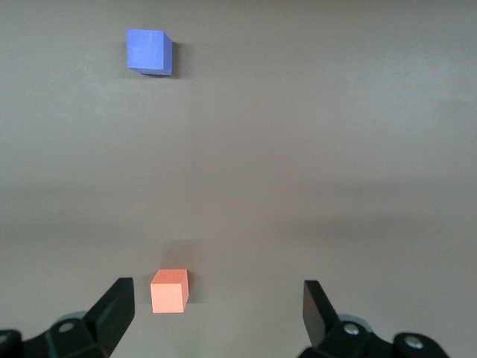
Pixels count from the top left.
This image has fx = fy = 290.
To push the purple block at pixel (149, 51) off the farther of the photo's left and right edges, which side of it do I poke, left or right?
Left
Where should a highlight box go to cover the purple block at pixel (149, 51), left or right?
Left
